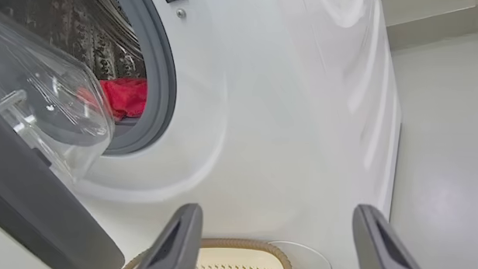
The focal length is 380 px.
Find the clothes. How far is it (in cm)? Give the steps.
Location: (124, 96)
Endpoints: (123, 77), (127, 118)
Span in pixels = sqrt((127 - 123)^2 + (118 - 77)^2) = 41 px
True span ≈ 5.8 cm
Distance = focal length * true span / span in pixels = 380 * 5.8 / 41 = 53.8 cm
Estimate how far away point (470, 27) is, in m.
0.972
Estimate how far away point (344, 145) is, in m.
0.419
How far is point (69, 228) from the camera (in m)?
0.246
